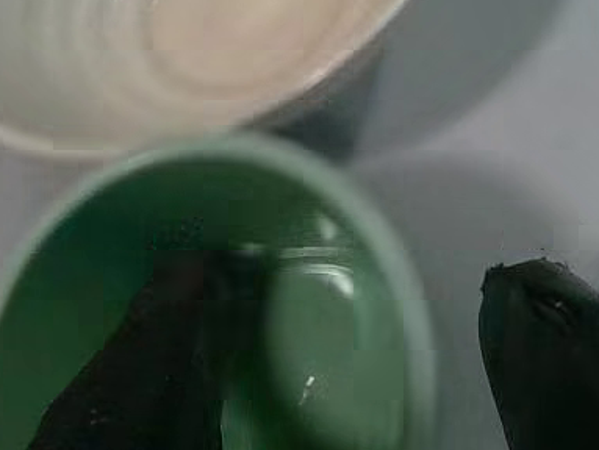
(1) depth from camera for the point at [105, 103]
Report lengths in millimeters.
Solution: Close to 196 mm.
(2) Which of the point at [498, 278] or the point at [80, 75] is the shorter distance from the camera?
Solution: the point at [498, 278]
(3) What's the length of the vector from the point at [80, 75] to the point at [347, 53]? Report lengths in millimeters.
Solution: ~103 mm
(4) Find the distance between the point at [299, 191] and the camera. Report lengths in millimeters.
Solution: Somewhere near 134 mm.
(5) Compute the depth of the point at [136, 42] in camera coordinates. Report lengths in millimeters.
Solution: About 207 mm from the camera.
